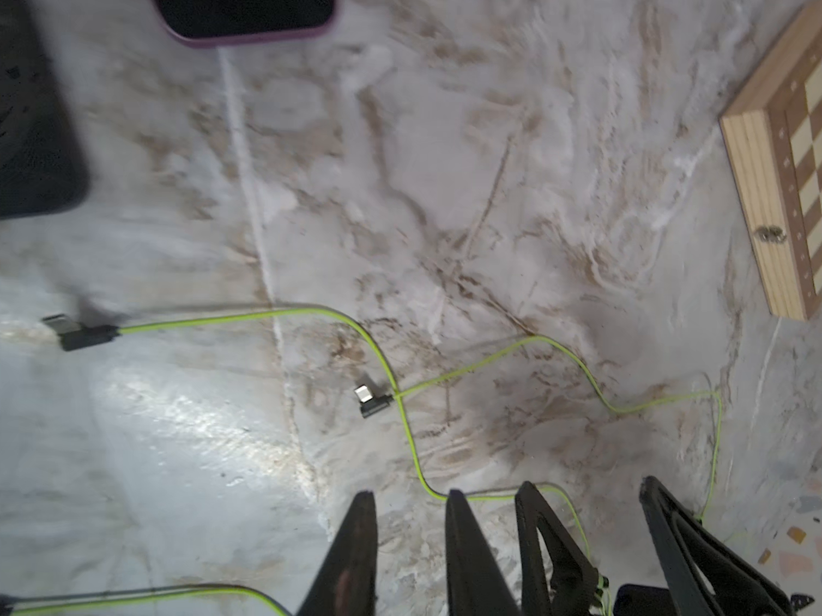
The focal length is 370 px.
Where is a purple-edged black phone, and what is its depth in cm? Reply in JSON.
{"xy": [221, 1], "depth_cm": 14.3}
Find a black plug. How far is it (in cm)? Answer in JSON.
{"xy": [76, 335], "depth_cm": 14.8}
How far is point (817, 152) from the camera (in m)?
0.300
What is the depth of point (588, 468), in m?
0.326
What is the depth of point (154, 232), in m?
0.156
